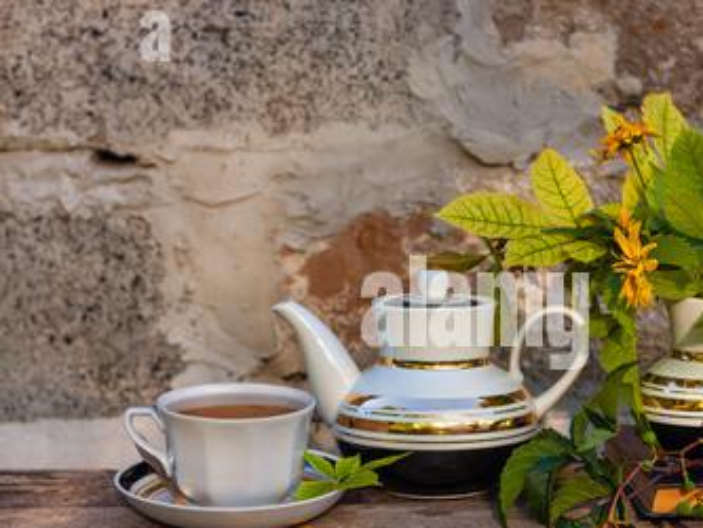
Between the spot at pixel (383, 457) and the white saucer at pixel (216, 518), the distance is 13.3 centimetres.
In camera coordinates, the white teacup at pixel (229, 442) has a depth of 110.4 centimetres.
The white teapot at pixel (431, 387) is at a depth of 116.5 centimetres.
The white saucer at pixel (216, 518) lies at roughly 108.5 centimetres from the camera.
